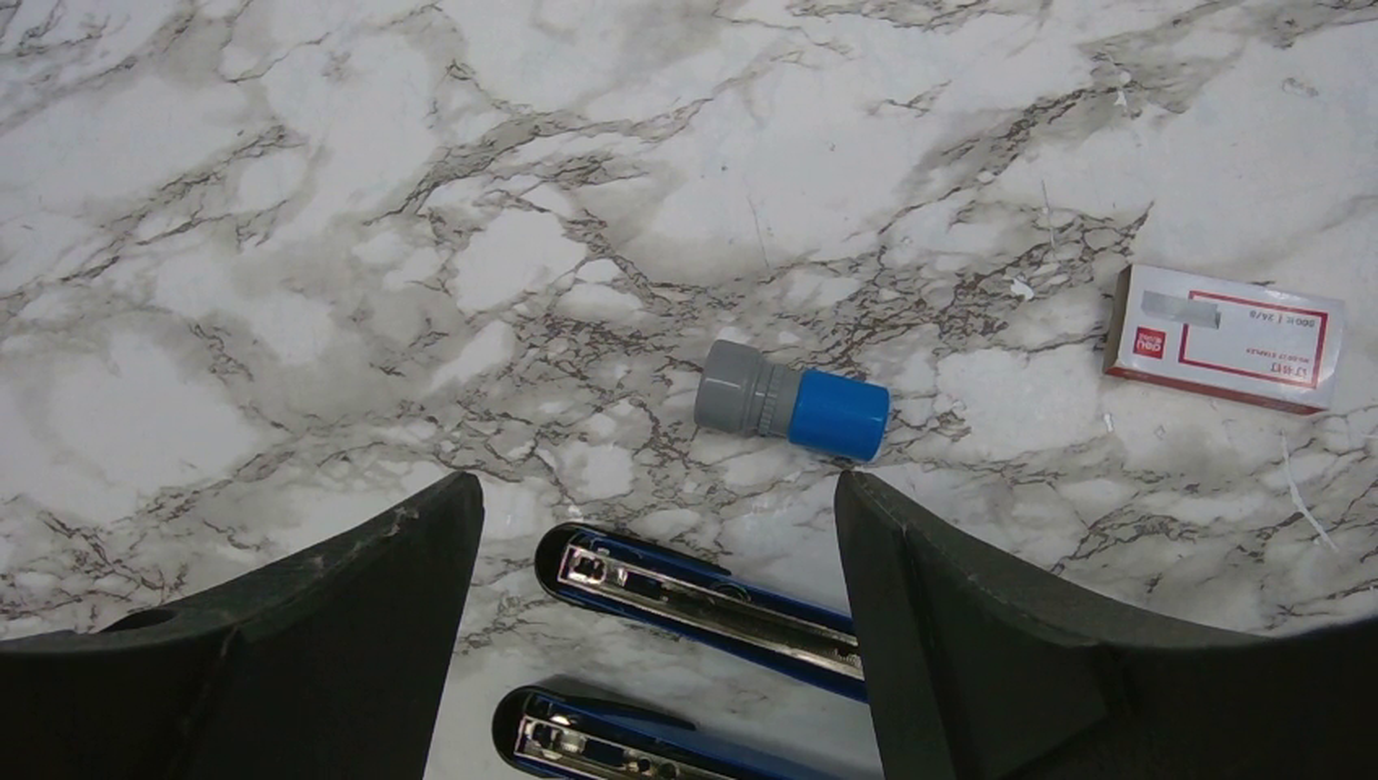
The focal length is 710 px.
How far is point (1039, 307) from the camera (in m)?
0.261
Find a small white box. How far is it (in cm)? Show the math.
Position in the image: (1227, 340)
Endpoints: (1214, 396), (1235, 284)
Span in pixels = √((1235 − 1214)² + (396 − 284)²) = 114 px
Real span ≈ 4.0 cm
Depth = focal length × real span ÷ span in pixels = 710 × 4.0 ÷ 114 = 24.9 cm
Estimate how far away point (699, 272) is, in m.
0.281
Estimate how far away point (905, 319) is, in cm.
26.7
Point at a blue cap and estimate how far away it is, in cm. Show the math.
Position in the image: (839, 418)
Endpoints: (796, 404), (884, 427)
Span in pixels = √((884 − 796)² + (427 − 404)²) = 91 px
Real span ≈ 3.0 cm
Depth = focal length × real span ÷ span in pixels = 710 × 3.0 ÷ 91 = 23.4 cm
